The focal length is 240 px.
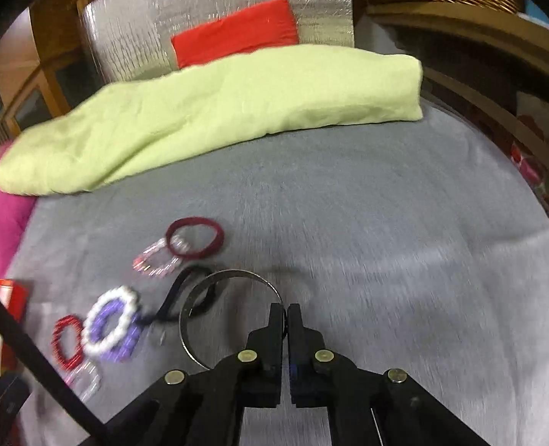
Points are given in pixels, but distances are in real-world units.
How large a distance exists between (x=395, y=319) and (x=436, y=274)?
5.2cm

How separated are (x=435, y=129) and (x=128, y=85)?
2.269 ft

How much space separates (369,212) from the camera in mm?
190

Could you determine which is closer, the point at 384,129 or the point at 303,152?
the point at 303,152

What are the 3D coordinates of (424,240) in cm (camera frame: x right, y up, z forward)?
(12.3, -1.1, 16.4)

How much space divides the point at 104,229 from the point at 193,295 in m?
0.187

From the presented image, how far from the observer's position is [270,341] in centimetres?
8.7

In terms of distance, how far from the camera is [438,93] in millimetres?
592

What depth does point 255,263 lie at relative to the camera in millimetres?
172

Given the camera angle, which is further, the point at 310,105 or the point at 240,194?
the point at 310,105

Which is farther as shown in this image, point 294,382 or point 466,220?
point 466,220

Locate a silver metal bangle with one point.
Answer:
[202, 298]

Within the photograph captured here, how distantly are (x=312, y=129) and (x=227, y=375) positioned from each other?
11.71 inches

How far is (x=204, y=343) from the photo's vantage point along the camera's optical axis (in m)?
0.136

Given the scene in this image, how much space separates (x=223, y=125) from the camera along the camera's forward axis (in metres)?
0.282

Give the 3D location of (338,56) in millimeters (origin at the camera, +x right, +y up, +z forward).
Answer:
(87, 240, 264)

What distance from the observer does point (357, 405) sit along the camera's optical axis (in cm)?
4.8

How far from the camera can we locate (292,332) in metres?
0.092
